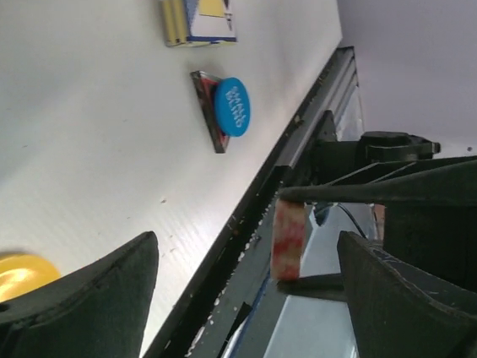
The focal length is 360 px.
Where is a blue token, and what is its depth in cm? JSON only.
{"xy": [230, 92], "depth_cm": 30.2}
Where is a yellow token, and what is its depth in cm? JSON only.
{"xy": [14, 273], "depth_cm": 16.6}
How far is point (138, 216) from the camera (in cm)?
23.8
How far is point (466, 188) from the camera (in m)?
0.153
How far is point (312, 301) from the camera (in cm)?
53.9
